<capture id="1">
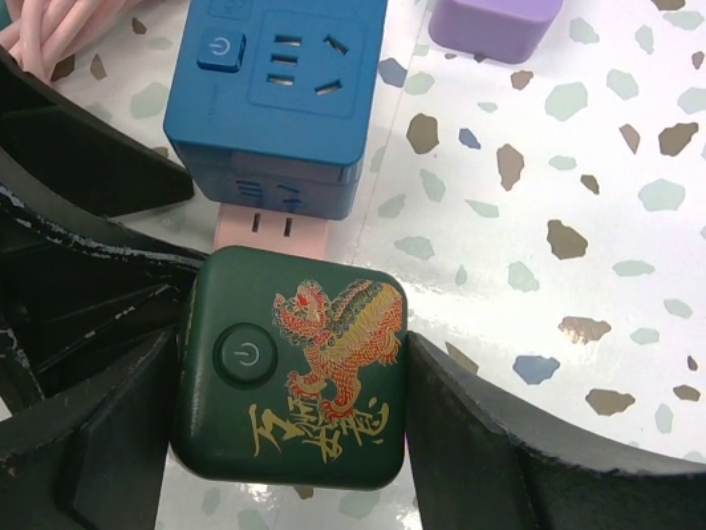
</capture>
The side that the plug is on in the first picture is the right.
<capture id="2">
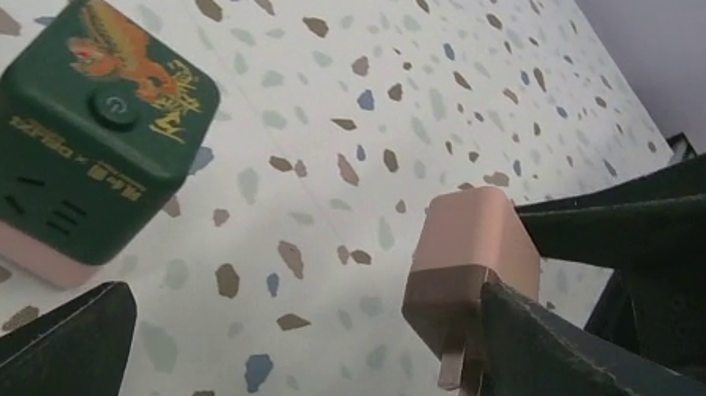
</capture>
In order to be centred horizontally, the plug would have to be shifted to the left.
